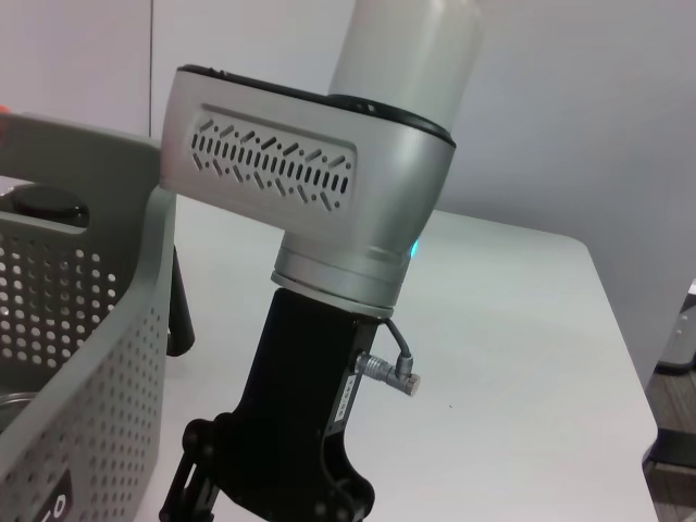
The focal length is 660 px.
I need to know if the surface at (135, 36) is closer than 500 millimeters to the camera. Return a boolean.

False

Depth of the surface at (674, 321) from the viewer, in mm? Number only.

913

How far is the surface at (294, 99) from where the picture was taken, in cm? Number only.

20.8

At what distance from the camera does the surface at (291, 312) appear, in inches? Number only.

8.9

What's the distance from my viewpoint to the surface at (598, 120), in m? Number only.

0.805

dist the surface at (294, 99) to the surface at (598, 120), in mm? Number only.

691

